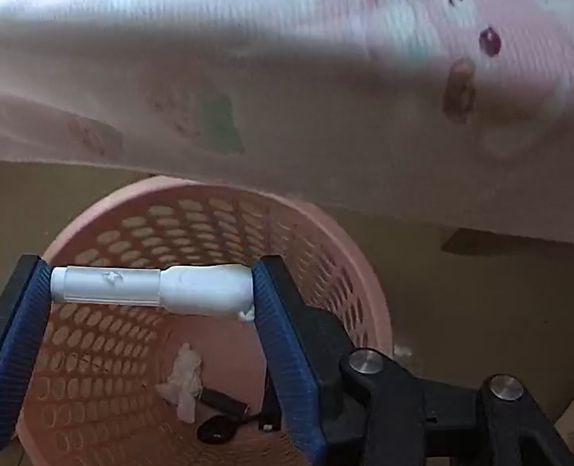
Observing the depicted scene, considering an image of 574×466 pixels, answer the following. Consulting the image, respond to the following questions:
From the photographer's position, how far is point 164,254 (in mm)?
402

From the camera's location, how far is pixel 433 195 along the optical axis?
0.126 metres

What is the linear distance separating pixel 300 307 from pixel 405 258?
42.6cm

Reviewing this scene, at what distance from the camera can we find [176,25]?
10.2 cm

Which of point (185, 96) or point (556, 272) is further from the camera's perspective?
point (556, 272)

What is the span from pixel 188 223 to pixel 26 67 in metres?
0.247

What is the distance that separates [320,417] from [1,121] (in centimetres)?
18.8

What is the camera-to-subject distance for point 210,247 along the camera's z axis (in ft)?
1.361

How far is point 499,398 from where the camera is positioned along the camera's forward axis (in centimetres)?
8.1

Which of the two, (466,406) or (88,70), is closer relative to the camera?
(466,406)

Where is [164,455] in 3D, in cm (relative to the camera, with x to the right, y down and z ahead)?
(-9.3, 19.8, 39.1)

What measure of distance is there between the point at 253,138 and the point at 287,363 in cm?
5.8

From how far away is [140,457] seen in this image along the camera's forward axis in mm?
361

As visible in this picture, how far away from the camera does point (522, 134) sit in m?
0.099

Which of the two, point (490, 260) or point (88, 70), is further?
point (490, 260)

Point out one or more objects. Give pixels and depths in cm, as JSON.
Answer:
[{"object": "white tube", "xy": [152, 286], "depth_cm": 12.9}, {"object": "pink basket", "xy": [359, 289], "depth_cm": 30.3}]

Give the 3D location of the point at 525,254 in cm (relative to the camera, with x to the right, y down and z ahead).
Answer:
(26.8, 3.4, 50.2)

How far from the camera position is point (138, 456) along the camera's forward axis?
361 mm
